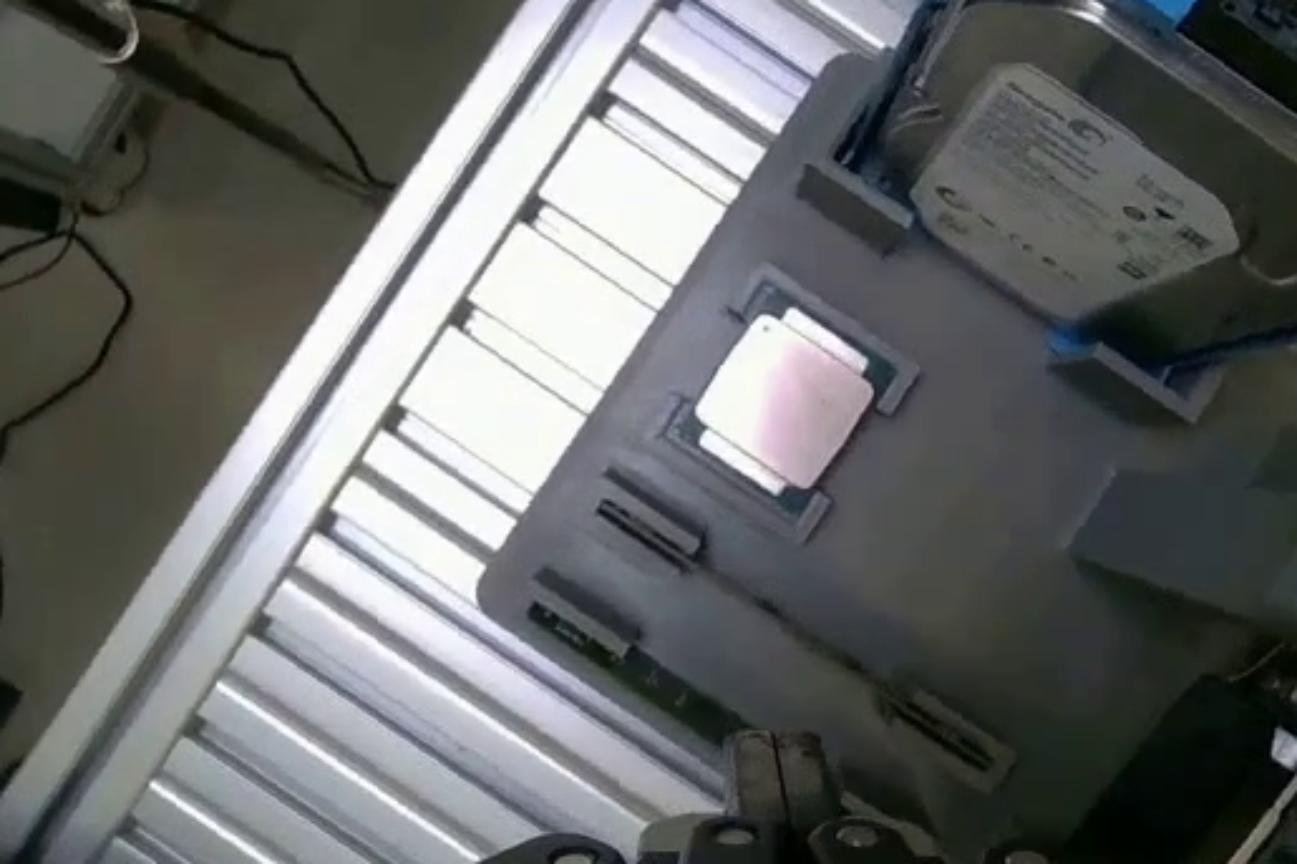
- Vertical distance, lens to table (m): 0.313
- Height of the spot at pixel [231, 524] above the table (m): 0.000
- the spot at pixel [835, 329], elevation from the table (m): 0.018
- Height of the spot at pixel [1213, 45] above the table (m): 0.156
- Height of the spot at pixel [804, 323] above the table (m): 0.019
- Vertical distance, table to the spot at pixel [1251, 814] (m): 0.079
